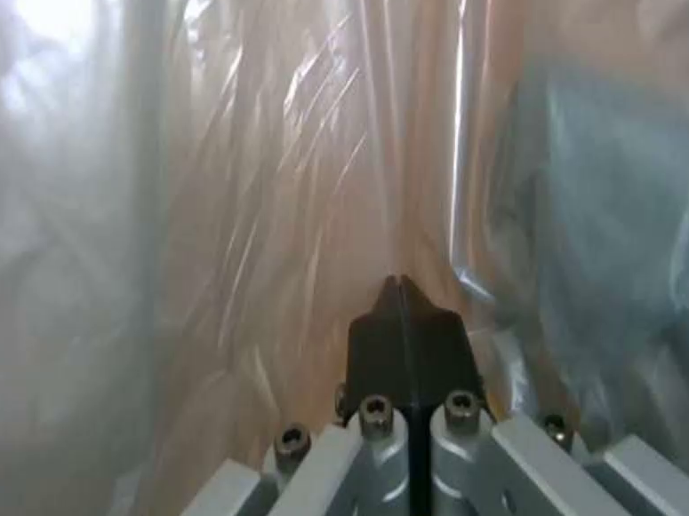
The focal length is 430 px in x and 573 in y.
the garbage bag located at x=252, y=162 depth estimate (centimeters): 16
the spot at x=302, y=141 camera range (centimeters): 16
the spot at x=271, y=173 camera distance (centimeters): 16
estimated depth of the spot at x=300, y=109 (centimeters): 16
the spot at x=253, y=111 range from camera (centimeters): 16
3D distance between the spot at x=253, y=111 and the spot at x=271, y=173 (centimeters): 2
